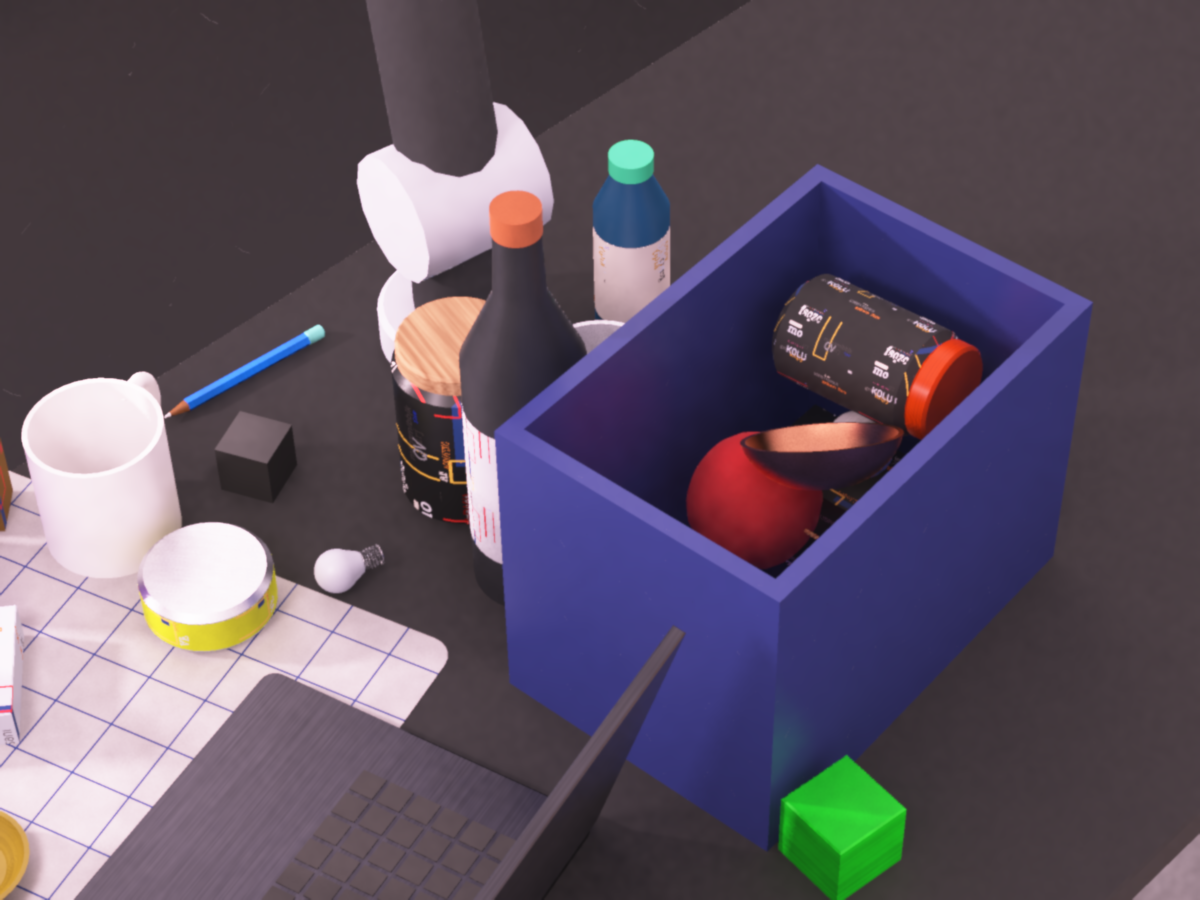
Question: depth of the mug at (108, 503)
Answer: The camera sees the mug at (108, 503) at a depth of 167 cm.

Question: Can you tell how far the pencil at (248, 370) is from the camera?
Answer: The camera is separated from the pencil at (248, 370) by 184 cm.

Question: Is the block at (256, 457) at less than 260 cm from the camera?
Answer: Yes.

Question: Is the surface at (481, 541) farther from the camera than the surface at (1011, 196)?
Answer: No.

Question: What's the depth to the surface at (797, 201)?
Answer: In camera coordinates, the surface at (797, 201) has a depth of 163 cm.

Question: Would you say the bottle at (630, 234) sits under 90 cm away from the camera?
Answer: No.

